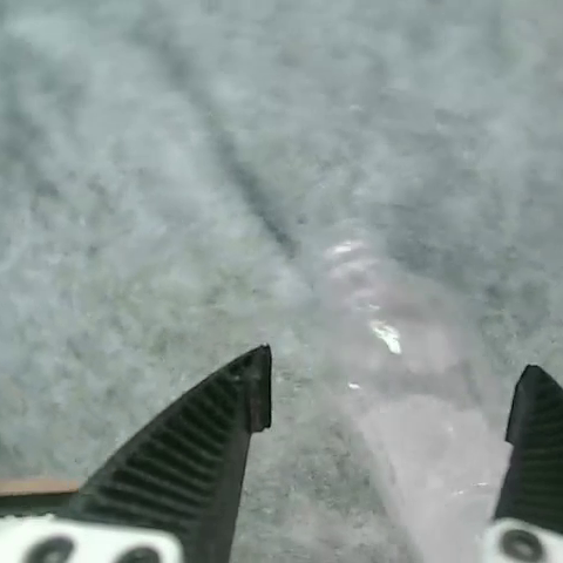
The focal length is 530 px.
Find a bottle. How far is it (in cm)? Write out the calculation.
Location: (405, 386)
Endpoints: (346, 423), (481, 358)
Span in the image = sqrt((481 - 346)^2 + (423 - 358)^2) = 150 px
Real span: about 4.7 cm
Depth = focal length * real span / span in the image = 530 * 4.7 / 150 = 16.6 cm
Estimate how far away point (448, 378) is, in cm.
16.2
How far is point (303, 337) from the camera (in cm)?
15.6
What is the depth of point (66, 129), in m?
0.13
